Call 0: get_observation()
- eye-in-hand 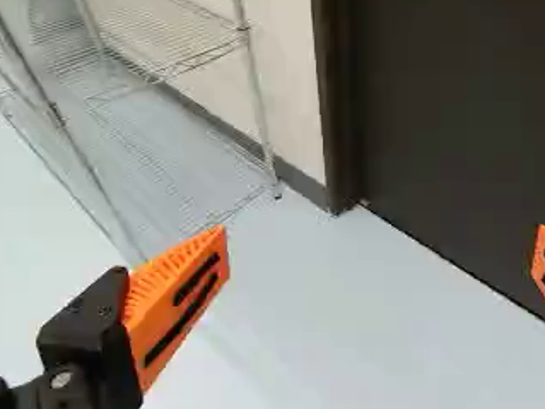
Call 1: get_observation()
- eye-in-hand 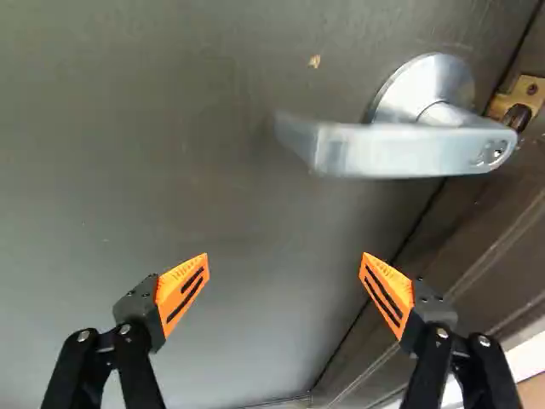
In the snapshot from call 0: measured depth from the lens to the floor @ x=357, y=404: 0.899 m
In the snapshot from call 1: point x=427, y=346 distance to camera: 0.096 m
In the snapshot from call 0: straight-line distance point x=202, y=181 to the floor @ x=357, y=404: 0.827 m
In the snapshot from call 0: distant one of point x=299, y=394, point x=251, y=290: point x=251, y=290
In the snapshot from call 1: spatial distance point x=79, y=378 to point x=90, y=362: 0.017 m
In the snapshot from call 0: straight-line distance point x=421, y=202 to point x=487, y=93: 0.379 m
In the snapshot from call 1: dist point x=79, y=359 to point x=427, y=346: 0.162 m
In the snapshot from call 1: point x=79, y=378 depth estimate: 0.082 m
